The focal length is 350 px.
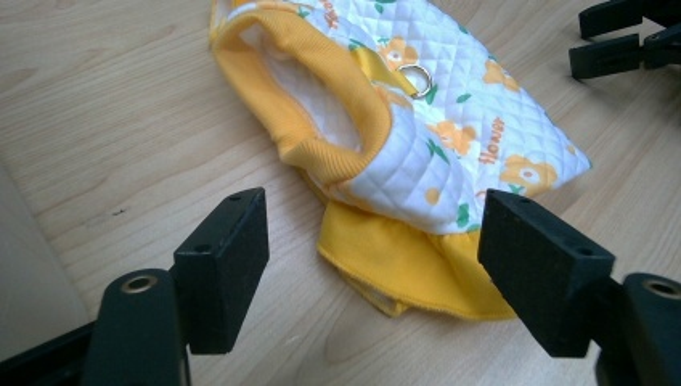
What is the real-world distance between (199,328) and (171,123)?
0.481ft

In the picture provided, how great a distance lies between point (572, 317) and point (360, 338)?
88 millimetres

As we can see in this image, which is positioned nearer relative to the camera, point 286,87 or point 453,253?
point 453,253

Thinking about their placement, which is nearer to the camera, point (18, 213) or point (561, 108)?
point (18, 213)

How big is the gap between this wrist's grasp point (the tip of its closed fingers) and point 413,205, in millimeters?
30

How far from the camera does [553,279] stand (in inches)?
2.83

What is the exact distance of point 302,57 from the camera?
17.0 cm

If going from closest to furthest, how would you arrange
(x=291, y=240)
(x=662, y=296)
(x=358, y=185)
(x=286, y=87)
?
(x=662, y=296) < (x=358, y=185) < (x=291, y=240) < (x=286, y=87)

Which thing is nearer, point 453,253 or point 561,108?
point 453,253

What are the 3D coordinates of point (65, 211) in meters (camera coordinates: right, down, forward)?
(-0.121, 0.008, 0.152)

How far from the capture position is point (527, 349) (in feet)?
0.483

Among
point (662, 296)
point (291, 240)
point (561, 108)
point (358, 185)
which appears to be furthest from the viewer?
point (561, 108)

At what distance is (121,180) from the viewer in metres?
0.164

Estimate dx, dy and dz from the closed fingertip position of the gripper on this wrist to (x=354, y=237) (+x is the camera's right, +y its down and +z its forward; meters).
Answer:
(-0.004, 0.012, 0.032)

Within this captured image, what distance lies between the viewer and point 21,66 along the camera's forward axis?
19.4 cm

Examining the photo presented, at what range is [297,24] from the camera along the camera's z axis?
172 millimetres

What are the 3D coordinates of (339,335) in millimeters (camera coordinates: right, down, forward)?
(0, 58, 140)

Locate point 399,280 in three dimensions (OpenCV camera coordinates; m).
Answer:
(0.025, 0.037, 0.145)

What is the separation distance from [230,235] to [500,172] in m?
0.139

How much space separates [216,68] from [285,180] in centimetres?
9.4

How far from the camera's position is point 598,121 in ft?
0.778

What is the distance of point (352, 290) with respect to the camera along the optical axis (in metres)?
0.151

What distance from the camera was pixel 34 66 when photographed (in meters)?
0.195

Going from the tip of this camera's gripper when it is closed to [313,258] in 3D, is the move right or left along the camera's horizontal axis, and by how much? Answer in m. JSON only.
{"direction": "left", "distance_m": 0.022}

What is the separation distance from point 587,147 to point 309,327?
207 mm

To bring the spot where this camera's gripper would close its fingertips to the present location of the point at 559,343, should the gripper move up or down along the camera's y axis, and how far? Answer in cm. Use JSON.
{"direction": "down", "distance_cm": 2.4}
